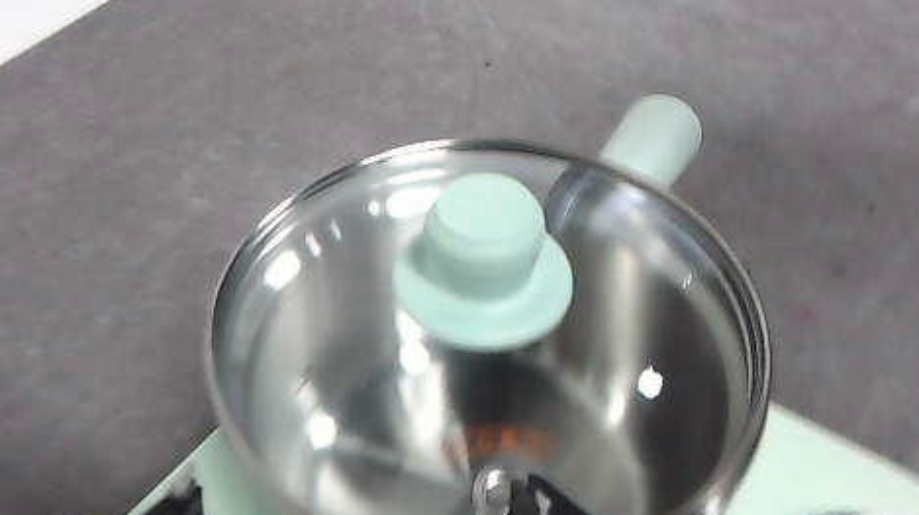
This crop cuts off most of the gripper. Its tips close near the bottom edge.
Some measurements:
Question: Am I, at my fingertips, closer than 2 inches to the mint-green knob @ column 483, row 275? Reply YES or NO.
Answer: NO

